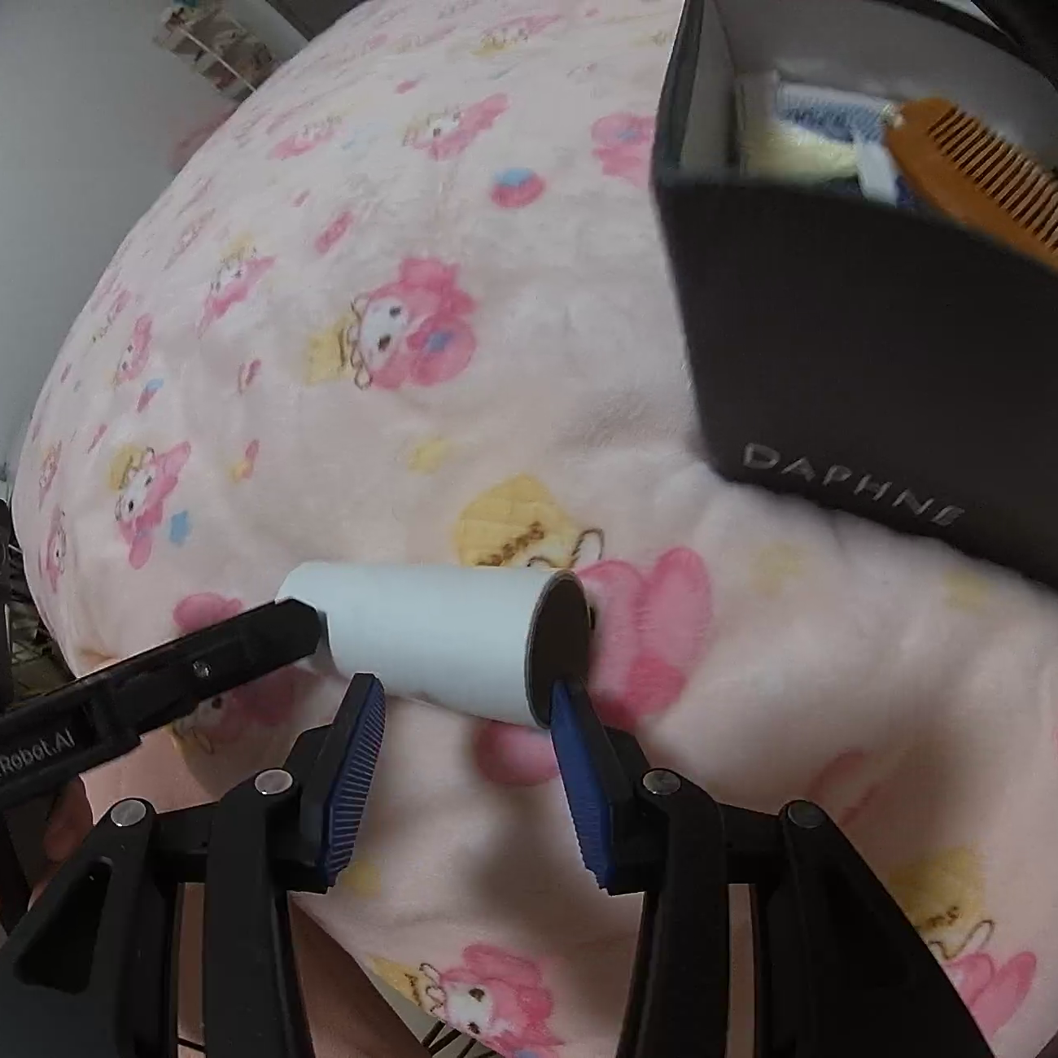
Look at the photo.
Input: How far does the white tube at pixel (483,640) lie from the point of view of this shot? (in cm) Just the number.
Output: 11.2
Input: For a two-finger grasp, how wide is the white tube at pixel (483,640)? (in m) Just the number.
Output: 0.036
